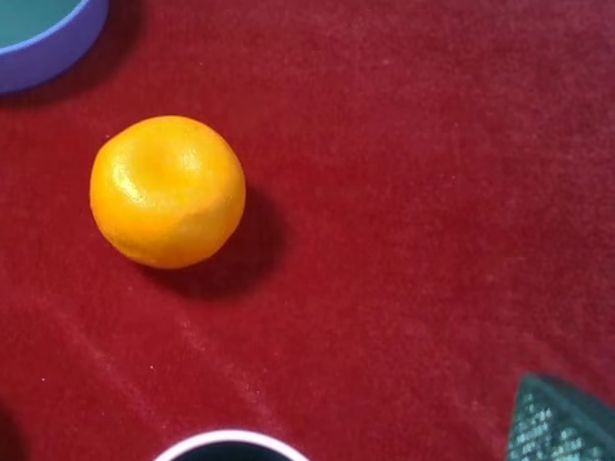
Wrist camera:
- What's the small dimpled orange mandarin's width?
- About 2.8 in.
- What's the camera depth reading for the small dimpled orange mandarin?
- Estimated at 13.9 in.
